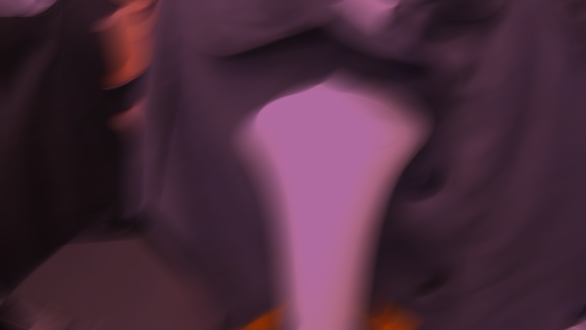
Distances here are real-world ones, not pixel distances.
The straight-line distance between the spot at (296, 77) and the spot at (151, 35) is 5.7in.
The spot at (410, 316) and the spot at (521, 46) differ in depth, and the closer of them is the spot at (521, 46).
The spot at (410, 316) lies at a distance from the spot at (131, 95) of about 41.4in.
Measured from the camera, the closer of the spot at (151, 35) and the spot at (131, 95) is the spot at (151, 35).
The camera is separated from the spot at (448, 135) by 7.6in.
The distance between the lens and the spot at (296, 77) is 8.0in.
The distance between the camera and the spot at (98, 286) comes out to 15.1in.
